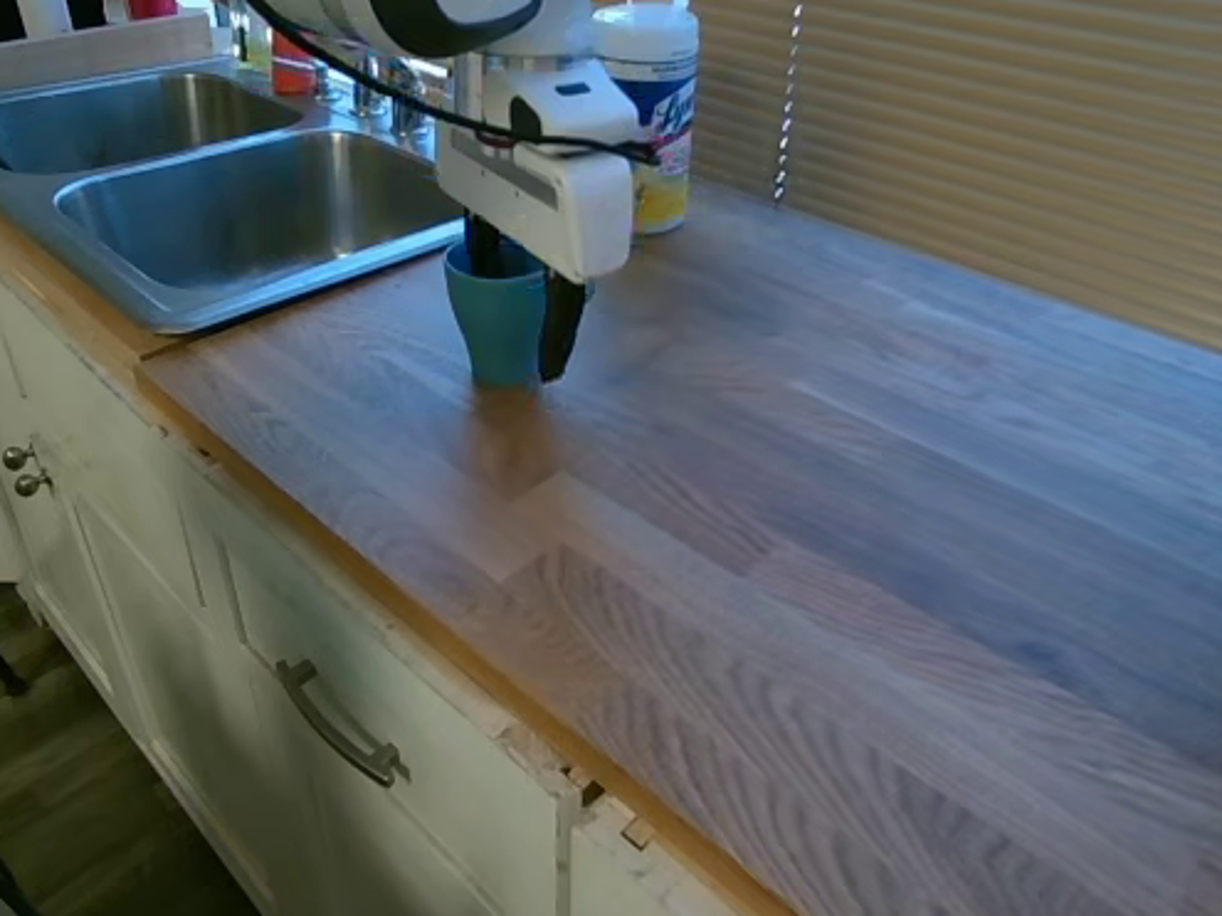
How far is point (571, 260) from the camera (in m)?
0.580
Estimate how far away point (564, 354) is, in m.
0.662
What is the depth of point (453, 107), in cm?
66.4
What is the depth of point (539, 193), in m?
0.599
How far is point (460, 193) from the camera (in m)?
0.690
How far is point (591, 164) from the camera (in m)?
0.558
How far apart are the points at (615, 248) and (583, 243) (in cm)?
2.3
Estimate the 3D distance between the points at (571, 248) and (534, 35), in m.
0.122
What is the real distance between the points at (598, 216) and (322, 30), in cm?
18.4
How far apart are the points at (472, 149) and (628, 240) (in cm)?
14.7
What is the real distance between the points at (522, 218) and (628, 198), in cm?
8.1
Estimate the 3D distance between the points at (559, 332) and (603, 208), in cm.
11.0
